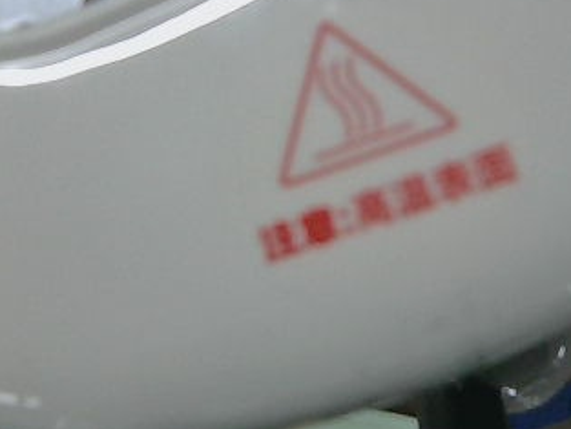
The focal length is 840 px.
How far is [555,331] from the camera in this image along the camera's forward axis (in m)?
0.090

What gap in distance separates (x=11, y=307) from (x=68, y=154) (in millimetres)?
17

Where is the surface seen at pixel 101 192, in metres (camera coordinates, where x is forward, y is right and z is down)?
(0.088, -0.018, -0.002)

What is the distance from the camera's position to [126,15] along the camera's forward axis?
8.5 cm

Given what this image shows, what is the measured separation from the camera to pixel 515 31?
7.8 centimetres

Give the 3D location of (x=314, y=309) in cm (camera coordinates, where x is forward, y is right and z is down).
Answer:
(8.7, 0.3, 0.9)

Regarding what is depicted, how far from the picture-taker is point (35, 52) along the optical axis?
0.087 meters

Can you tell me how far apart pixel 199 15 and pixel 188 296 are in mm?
28

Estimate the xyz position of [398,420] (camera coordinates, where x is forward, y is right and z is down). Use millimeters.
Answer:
(227, 30, 54)

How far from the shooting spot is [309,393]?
3.59 inches

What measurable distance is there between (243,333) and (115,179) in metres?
0.020

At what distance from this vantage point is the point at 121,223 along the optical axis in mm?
88

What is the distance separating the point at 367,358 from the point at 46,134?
0.040 meters

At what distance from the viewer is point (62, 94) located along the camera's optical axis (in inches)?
3.44

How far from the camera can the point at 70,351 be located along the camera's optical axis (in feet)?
0.304

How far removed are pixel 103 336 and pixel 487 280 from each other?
1.57 inches

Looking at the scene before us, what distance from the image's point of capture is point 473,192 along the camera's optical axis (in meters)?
0.081

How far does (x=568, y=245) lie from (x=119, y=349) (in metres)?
0.047
